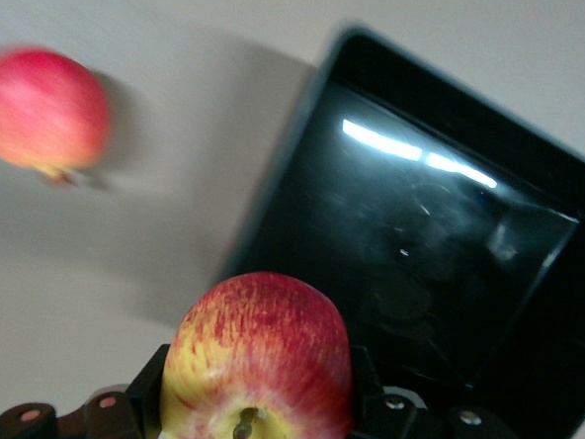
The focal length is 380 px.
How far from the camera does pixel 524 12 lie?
31.9 cm

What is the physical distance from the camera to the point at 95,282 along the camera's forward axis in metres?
0.325

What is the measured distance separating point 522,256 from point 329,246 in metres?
0.198

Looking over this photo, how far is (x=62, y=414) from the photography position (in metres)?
0.354

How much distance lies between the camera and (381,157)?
33.2cm

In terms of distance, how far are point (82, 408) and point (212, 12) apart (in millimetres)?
272

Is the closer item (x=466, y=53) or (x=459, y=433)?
(x=459, y=433)

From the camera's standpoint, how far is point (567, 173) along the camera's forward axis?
0.294 metres

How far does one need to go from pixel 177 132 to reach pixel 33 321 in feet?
0.687

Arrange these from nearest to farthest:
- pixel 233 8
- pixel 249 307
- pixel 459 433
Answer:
pixel 459 433, pixel 249 307, pixel 233 8

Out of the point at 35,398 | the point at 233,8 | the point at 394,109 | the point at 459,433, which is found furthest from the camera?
the point at 35,398

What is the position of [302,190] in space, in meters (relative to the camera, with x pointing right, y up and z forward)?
(0.009, 0.025, 0.329)

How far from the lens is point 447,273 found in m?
0.371

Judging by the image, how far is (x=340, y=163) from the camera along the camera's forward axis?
328 millimetres

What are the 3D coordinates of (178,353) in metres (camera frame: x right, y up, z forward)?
(-0.036, -0.042, 0.117)

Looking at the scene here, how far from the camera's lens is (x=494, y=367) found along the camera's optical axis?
15.86 inches

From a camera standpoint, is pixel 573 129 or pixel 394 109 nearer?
pixel 394 109

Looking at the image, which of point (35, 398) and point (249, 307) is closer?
point (249, 307)

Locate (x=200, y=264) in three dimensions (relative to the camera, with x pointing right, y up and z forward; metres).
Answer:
(-0.081, -0.040, 0.335)

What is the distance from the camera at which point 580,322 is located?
1.140ft

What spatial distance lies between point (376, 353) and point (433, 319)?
67mm

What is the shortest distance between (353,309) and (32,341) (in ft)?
0.960
